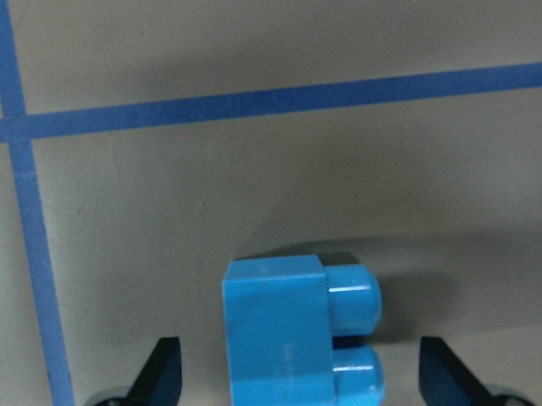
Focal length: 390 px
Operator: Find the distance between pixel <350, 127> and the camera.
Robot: ~16.4 cm
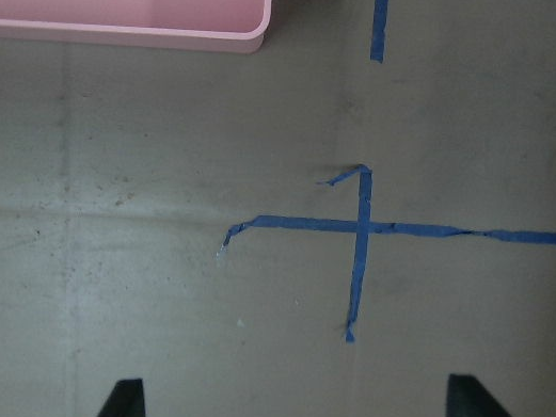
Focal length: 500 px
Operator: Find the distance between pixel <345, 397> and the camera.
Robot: ~44.0 cm
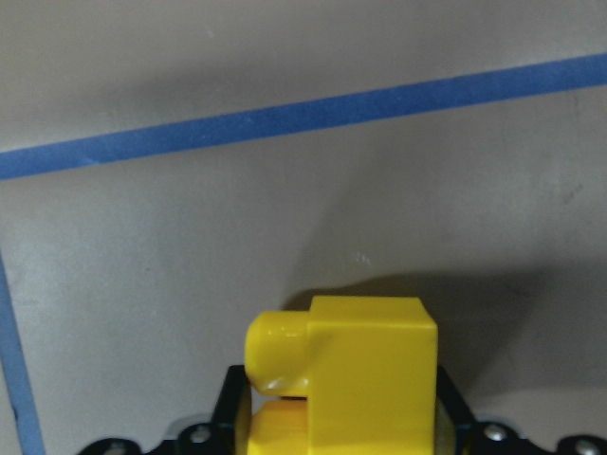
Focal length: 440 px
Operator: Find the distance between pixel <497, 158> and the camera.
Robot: ~14.9 cm
